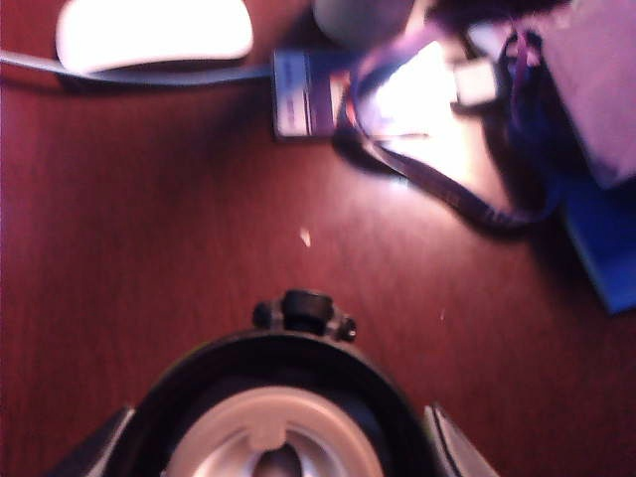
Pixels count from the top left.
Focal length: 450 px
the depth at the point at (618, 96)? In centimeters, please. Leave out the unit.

22.2

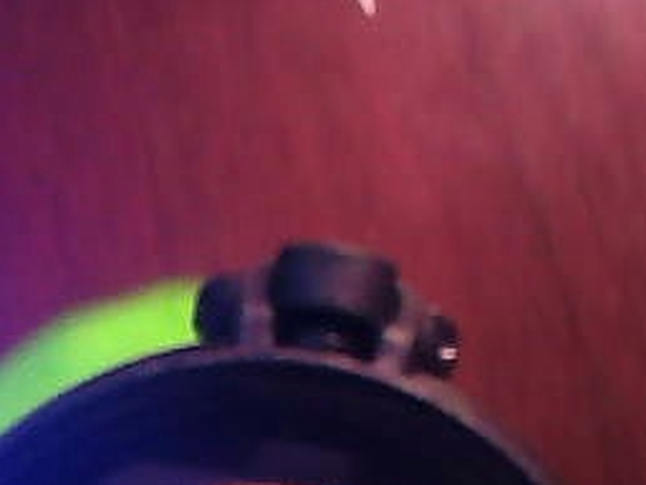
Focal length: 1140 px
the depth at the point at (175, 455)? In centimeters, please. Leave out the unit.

10.0

